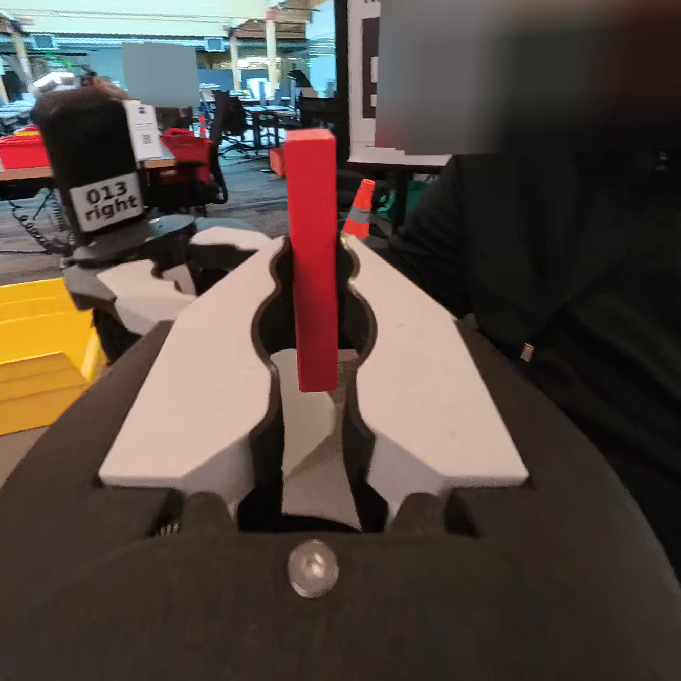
Which lies at the greater depth: the spot at (x=502, y=468) or the spot at (x=668, y=231)?
The spot at (x=668, y=231)

Which lies at the greater depth: the spot at (x=598, y=401) or the spot at (x=432, y=389)?
The spot at (x=598, y=401)

Which lies at the greater depth: the spot at (x=660, y=339) or the spot at (x=118, y=574)?
The spot at (x=660, y=339)

Does the gap between the lens and the spot at (x=38, y=497) exceed 10 centimetres?
No

Length of the straight line joining the spot at (x=432, y=389) and the spot at (x=668, y=231)?
~30.5 centimetres

Estimate the distance that separates the spot at (x=598, y=401) and the spot at (x=38, y=497).
~34.7 centimetres

how far away is the spot at (x=502, y=468) from the spot at (x=660, y=339)
~29.9 centimetres

